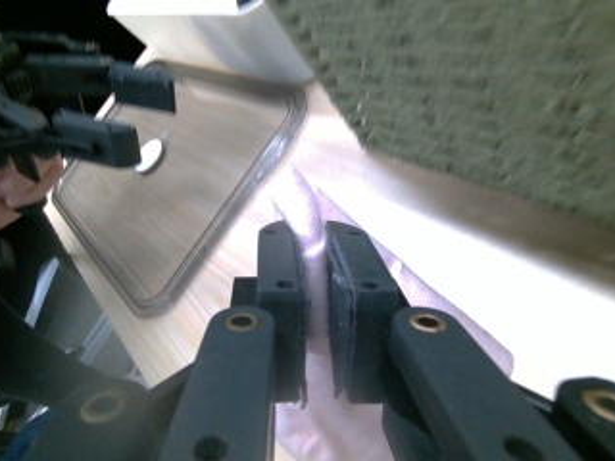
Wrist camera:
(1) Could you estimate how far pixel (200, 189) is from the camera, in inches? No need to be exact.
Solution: 13 in
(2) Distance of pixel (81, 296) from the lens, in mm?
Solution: 1441 mm
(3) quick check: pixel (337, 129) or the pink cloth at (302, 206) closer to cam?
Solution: the pink cloth at (302, 206)
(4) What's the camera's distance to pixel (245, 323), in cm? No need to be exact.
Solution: 7 cm
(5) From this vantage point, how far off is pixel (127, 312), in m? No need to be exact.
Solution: 0.30 m
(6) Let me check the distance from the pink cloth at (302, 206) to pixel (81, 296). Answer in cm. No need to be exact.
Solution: 159 cm
